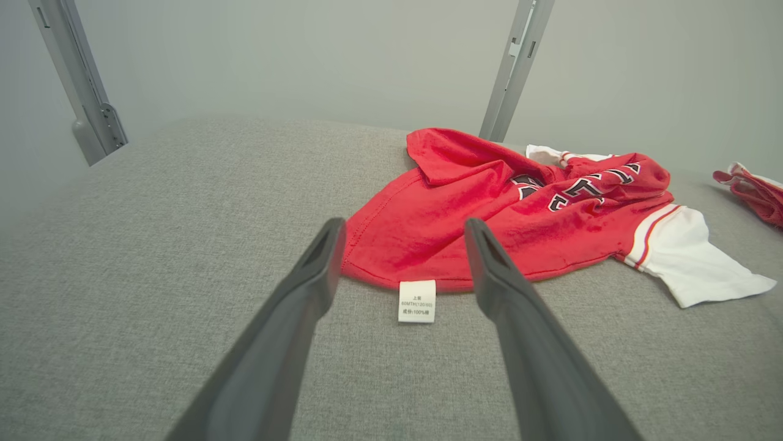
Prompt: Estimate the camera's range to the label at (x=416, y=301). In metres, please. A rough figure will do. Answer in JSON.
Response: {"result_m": 0.20}

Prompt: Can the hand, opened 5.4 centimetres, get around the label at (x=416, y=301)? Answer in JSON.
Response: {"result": true}

